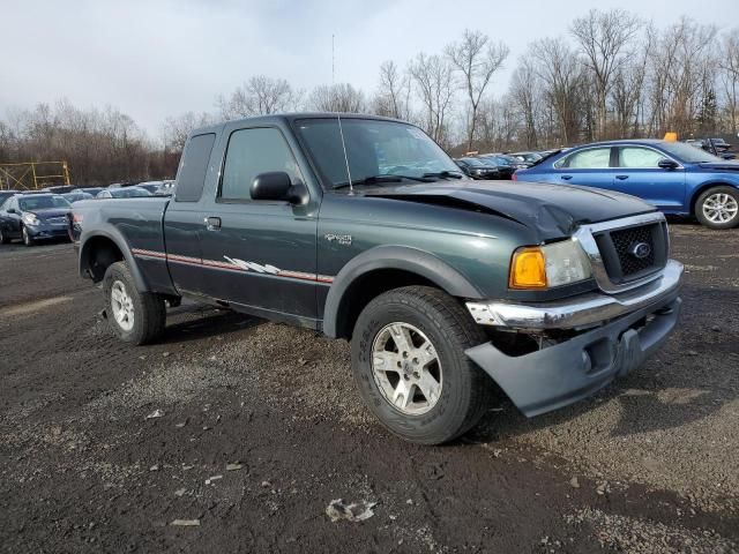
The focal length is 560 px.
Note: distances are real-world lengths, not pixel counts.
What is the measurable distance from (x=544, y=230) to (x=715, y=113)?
263ft

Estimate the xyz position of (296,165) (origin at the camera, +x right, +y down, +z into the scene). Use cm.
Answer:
(-49, -74, 373)

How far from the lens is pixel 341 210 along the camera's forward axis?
3412mm

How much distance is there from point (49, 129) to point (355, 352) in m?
65.3

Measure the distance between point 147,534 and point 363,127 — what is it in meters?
2.93

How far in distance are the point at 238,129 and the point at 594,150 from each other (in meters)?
8.47

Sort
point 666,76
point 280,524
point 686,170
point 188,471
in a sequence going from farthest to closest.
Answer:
point 666,76
point 686,170
point 188,471
point 280,524

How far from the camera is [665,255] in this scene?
11.4 ft

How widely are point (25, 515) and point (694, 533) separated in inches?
119

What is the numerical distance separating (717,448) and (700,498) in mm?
509

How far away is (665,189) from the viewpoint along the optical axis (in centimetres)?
1009

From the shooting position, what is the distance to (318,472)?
9.73ft

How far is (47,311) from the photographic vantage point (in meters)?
7.29

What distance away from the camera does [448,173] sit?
4.23 meters

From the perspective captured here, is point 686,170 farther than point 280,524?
Yes

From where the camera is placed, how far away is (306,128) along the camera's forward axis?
12.6 feet

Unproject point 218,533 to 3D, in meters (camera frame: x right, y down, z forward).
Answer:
(-0.67, 1.14, 2.51)

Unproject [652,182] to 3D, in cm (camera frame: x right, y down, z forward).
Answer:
(510, -169, 1014)

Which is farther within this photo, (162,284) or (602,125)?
(602,125)

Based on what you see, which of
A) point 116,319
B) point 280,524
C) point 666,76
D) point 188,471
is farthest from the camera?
point 666,76

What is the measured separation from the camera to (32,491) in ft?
9.66

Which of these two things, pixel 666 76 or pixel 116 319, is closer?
pixel 116 319

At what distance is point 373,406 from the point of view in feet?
10.9
